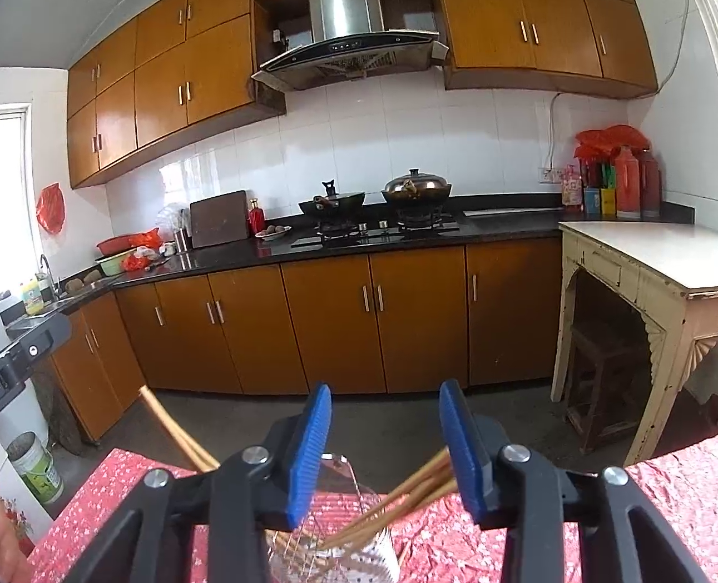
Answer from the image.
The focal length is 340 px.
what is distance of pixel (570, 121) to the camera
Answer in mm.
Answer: approx. 1463 mm
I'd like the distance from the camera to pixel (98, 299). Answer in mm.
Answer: approx. 1508 mm
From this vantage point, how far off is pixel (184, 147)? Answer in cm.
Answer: approx. 187.7 cm
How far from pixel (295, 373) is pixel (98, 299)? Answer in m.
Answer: approx. 1.219 m
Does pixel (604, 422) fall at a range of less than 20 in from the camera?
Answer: no
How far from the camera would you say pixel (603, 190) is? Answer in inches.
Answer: approx. 53.4 in
